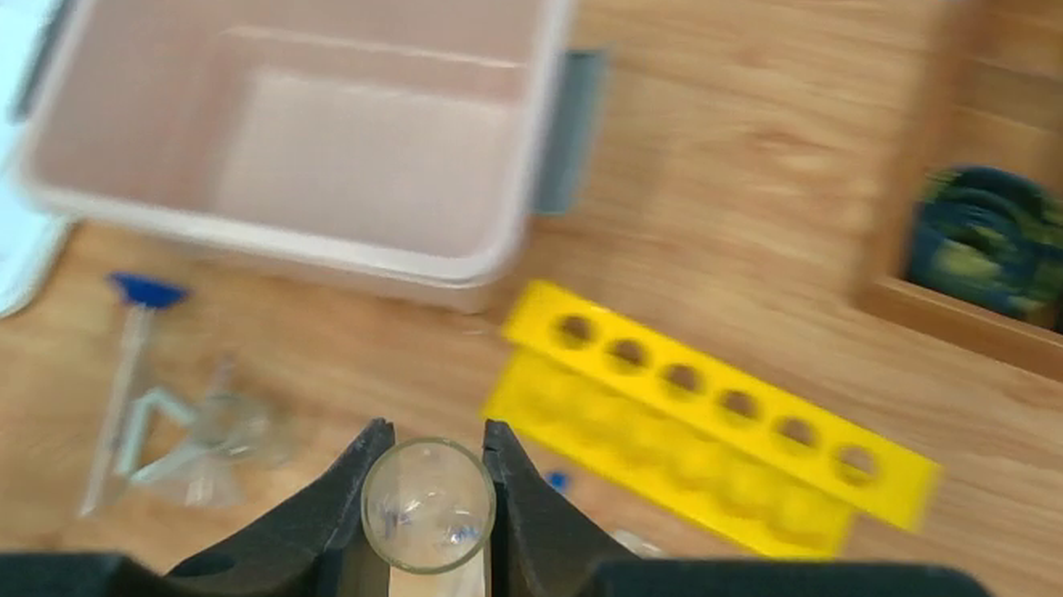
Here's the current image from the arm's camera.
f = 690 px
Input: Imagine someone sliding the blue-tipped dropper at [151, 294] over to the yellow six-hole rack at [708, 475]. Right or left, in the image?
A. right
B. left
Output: A
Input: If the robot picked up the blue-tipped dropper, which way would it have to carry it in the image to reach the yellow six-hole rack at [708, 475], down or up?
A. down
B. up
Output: A
